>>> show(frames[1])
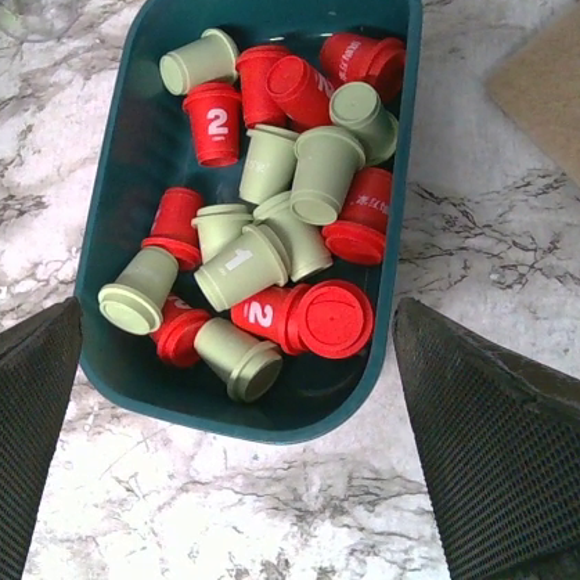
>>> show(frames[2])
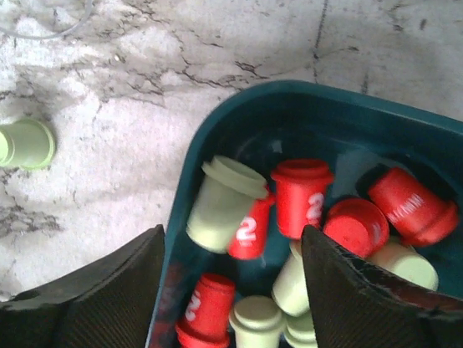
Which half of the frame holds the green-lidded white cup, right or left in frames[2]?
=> Left
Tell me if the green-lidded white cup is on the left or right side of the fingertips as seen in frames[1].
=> Left
